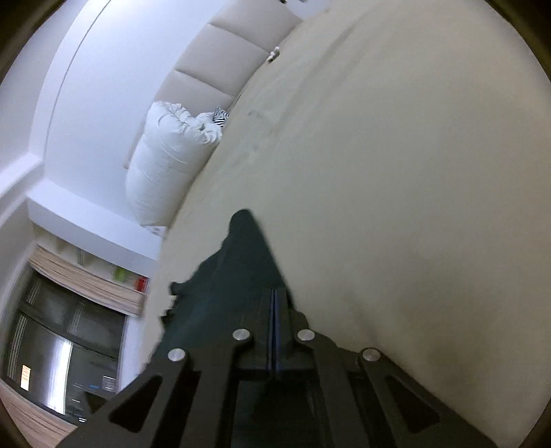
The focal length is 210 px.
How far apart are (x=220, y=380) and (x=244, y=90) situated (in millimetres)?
1610

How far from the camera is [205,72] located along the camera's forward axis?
1196 millimetres

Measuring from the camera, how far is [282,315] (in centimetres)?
9.6

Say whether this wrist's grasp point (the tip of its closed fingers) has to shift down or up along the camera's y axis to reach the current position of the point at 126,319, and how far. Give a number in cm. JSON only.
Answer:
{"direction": "down", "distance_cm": 90.6}

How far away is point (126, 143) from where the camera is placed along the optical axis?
1.413 meters

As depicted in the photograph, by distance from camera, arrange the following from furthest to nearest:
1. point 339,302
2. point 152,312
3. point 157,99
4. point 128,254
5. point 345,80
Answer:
point 128,254 → point 157,99 → point 152,312 → point 345,80 → point 339,302

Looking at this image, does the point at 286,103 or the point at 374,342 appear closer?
the point at 374,342

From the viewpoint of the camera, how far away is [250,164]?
0.945ft

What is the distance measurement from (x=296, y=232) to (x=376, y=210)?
0.059m

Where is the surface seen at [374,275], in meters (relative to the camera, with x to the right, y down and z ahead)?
(0.041, 0.016, 0.081)

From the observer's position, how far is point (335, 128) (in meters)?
0.145

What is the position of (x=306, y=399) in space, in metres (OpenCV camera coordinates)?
(0.015, 0.079, 0.082)

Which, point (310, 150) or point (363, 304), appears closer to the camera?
point (363, 304)

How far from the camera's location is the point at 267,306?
10.3 cm

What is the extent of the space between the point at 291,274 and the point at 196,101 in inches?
67.40

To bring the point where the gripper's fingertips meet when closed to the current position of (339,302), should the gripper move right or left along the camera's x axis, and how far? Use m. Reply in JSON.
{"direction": "right", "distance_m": 0.028}

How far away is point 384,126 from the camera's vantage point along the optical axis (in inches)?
4.06

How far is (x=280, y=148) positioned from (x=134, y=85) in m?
1.954

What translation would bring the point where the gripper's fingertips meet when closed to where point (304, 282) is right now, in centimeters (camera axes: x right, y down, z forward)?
(1.5, -1.2, -1.3)

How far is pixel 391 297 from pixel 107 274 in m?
2.647

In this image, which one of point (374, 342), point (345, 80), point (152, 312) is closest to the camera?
point (374, 342)

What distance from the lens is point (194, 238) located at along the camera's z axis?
41.0 cm

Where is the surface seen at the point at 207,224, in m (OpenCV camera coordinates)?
(-0.123, -0.024, 0.360)

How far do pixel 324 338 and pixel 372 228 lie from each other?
5.3 centimetres

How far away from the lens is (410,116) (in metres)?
0.087

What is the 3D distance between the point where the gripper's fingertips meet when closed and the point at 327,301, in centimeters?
3.9

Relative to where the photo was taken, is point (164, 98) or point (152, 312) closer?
point (152, 312)
